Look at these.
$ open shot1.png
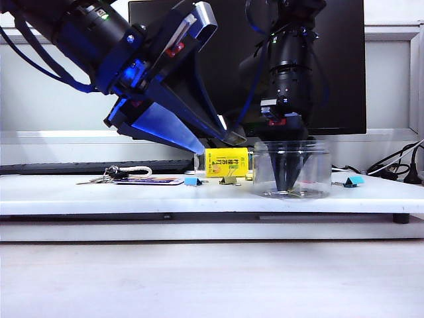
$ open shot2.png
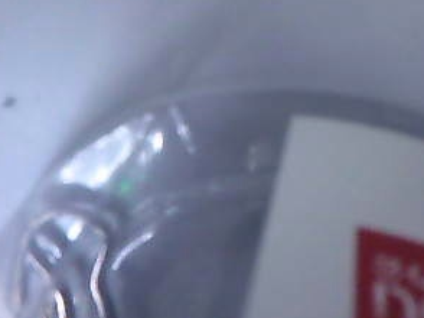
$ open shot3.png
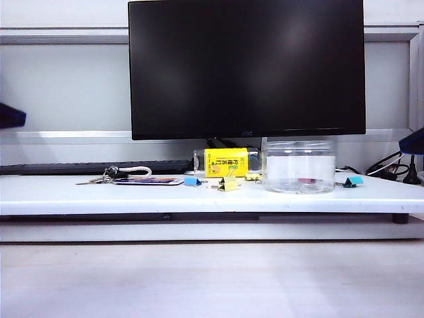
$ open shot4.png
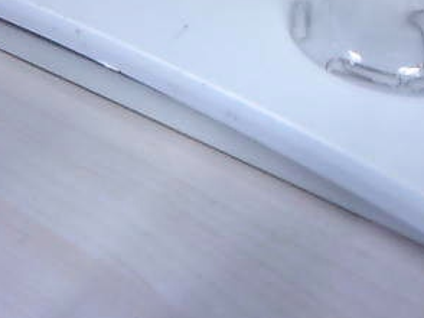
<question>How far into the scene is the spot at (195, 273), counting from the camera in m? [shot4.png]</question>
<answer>0.256 metres.</answer>
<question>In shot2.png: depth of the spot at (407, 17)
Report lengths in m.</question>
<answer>0.073 metres.</answer>
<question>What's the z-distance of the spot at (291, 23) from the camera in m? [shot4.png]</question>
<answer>0.259 metres.</answer>
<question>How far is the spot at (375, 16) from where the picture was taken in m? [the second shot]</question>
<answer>0.074 metres.</answer>
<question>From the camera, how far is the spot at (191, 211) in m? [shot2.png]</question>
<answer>0.092 metres.</answer>
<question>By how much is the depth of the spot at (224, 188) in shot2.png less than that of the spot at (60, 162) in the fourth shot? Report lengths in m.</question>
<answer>0.212 metres.</answer>
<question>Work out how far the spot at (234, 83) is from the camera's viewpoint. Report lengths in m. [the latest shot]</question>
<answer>0.241 metres.</answer>
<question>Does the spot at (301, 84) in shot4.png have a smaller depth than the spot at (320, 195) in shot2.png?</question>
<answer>Nope.</answer>
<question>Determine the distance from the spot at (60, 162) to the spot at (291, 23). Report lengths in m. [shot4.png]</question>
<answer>0.123 metres.</answer>
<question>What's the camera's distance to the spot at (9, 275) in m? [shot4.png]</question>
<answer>0.261 metres.</answer>
